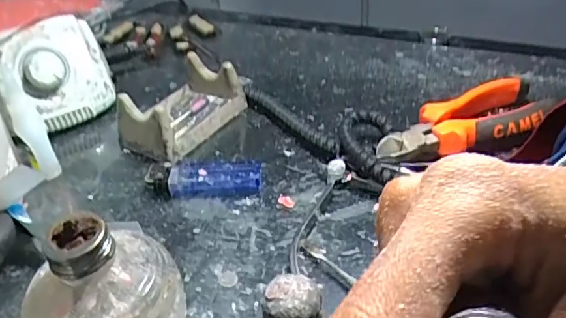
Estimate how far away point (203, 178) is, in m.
0.363
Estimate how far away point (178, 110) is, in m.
0.412
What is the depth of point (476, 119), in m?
0.379
